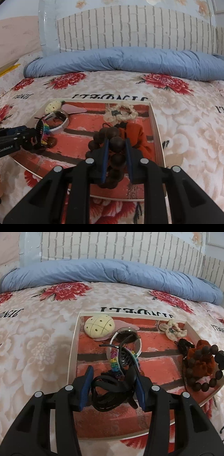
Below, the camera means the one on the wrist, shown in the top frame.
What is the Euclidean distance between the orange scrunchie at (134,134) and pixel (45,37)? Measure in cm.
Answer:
I get 151.1 cm.
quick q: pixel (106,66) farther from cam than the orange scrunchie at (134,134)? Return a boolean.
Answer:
true
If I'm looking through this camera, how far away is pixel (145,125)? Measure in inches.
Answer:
Approximately 9.9 in.
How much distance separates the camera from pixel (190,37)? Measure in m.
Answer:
It's 0.643 m away.
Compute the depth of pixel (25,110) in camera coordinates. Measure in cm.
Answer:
Somewhere near 33.9 cm.
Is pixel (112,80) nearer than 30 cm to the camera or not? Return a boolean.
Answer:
false
